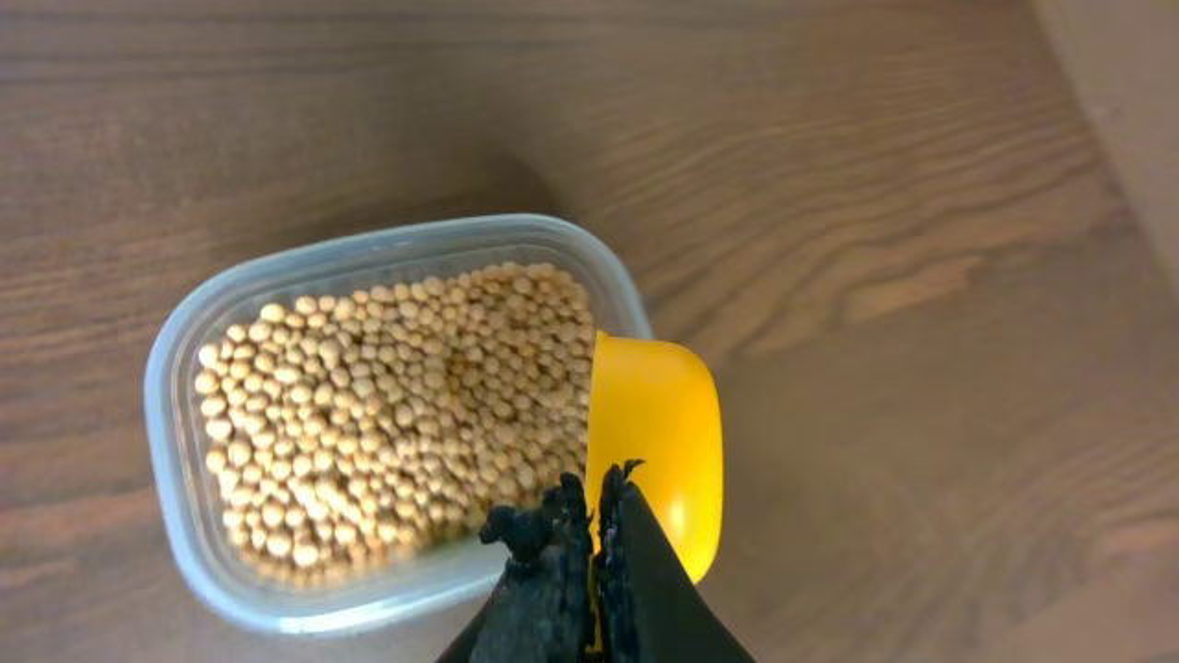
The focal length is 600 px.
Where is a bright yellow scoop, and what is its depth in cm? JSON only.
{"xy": [653, 389], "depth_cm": 13.2}
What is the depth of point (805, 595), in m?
0.283
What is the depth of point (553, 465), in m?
0.217
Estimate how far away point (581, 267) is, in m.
0.229
